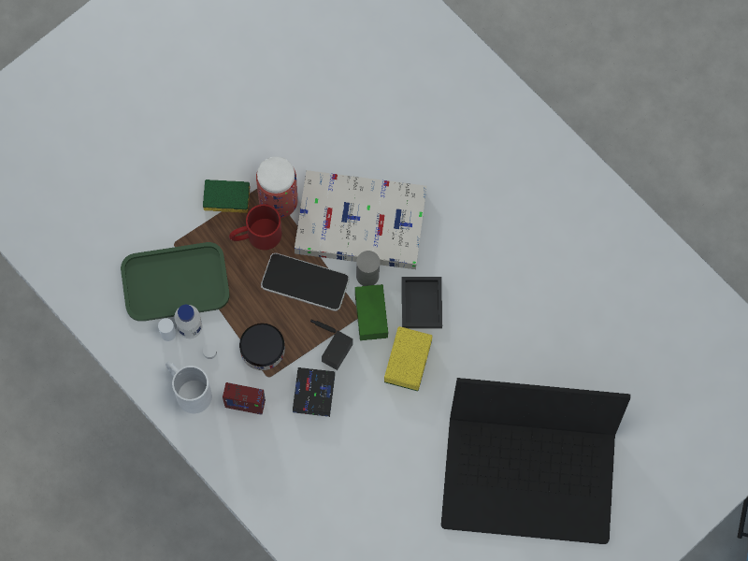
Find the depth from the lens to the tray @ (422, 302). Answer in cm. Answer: 357 centimetres
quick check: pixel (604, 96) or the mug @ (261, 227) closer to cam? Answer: the mug @ (261, 227)
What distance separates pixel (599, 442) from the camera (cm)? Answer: 348 centimetres
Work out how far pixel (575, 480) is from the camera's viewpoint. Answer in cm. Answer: 346 centimetres
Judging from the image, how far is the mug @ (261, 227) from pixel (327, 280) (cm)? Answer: 17 centimetres
